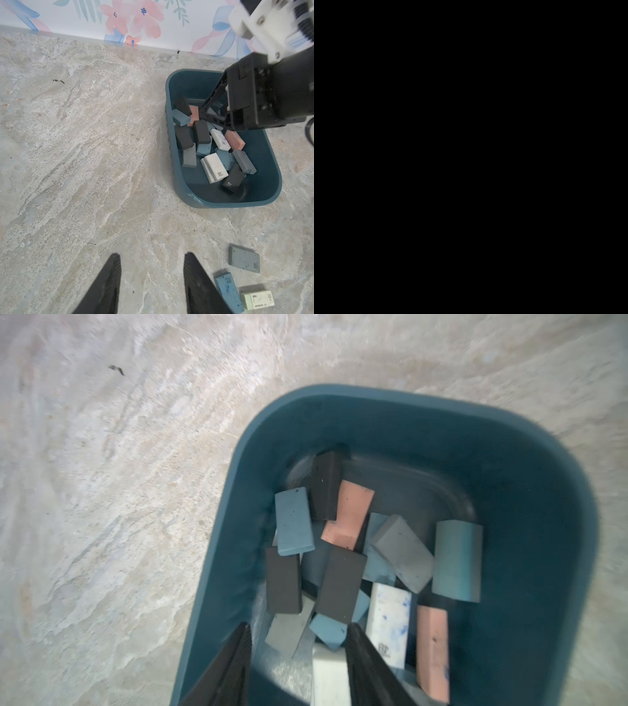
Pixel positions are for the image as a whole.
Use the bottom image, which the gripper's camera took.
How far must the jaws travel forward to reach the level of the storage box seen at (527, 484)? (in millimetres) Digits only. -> 37
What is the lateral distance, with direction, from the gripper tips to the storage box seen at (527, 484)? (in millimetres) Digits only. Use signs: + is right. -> 107
